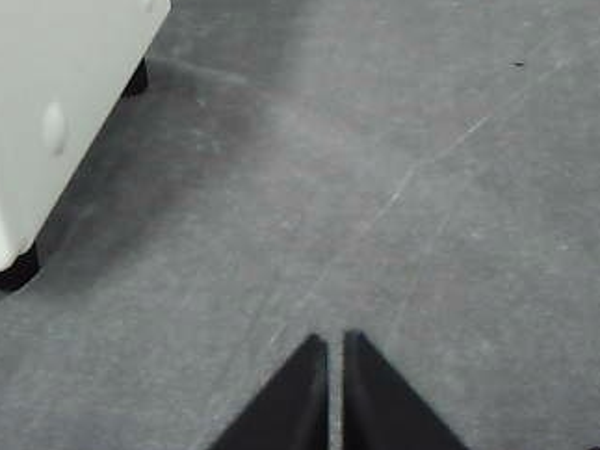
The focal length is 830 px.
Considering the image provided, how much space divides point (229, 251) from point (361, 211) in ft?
0.186

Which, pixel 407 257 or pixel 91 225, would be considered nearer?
pixel 407 257

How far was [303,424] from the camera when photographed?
95 millimetres

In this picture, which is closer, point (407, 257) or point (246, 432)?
point (246, 432)

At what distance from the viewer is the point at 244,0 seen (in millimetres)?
515

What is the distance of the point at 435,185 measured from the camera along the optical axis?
353 mm

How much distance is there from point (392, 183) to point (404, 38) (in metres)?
0.141

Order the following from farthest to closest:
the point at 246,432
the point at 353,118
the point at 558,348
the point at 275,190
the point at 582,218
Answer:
the point at 353,118 > the point at 275,190 > the point at 582,218 > the point at 558,348 > the point at 246,432

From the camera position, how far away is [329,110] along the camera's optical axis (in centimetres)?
40.6

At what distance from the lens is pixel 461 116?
39.6cm

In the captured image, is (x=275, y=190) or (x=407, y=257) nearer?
(x=407, y=257)

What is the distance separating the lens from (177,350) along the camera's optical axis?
11.27 inches

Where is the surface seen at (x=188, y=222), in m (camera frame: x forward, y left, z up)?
(0.340, 0.045, 0.001)

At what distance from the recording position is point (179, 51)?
0.462 m

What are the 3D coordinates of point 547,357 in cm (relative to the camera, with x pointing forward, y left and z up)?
(27.5, -8.1, -4.3)

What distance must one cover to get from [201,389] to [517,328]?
0.107m

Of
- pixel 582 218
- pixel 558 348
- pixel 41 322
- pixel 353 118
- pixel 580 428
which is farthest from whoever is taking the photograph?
pixel 353 118

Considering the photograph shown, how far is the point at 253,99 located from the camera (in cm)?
41.7

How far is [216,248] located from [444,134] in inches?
4.94

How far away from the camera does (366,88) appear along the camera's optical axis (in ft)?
1.381

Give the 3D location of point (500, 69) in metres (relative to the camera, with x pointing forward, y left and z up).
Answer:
(0.431, -0.105, 0.081)

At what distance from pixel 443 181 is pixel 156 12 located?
0.164m

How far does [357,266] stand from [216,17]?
0.787 feet
